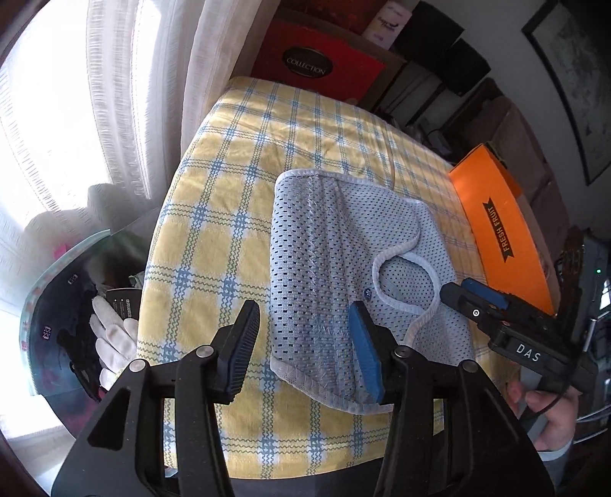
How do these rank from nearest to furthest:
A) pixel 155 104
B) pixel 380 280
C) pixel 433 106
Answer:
pixel 380 280 → pixel 155 104 → pixel 433 106

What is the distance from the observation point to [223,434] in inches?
3.70

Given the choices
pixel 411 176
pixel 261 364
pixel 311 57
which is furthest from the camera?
pixel 311 57

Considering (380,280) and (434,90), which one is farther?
(434,90)

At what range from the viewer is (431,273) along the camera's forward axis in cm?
18.6

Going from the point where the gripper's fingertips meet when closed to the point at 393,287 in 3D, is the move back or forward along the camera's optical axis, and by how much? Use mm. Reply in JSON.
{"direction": "forward", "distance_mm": 43}

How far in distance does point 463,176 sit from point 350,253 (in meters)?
0.31

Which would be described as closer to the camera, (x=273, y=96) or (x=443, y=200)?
(x=273, y=96)

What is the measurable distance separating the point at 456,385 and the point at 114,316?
1.179 feet

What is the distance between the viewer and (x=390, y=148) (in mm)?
290

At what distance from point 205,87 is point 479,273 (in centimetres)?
42.0

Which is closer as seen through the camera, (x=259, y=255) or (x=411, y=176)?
(x=259, y=255)

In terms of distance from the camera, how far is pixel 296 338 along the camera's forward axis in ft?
0.40

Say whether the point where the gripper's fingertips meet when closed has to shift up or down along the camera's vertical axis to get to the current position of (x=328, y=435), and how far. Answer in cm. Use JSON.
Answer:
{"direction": "down", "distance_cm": 8.2}

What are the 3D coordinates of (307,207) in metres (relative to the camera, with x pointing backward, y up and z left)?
(-0.169, 0.028, -0.003)

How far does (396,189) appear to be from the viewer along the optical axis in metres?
0.25

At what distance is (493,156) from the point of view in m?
0.30

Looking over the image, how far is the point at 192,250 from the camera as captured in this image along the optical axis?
5.44 inches

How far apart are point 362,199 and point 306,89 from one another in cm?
43.6

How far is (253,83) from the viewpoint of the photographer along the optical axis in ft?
0.82

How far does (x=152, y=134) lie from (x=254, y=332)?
29.7 cm

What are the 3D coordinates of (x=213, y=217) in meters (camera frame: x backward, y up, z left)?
(-0.154, 0.020, 0.062)

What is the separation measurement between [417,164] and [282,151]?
0.22 metres

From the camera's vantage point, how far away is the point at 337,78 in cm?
44.9

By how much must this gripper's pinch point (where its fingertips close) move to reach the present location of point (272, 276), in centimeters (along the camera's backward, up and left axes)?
(-1.0, 1.7, 1.9)

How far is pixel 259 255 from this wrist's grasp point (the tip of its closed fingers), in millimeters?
46

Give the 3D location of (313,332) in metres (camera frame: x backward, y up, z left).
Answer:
(-0.128, -0.049, -0.005)
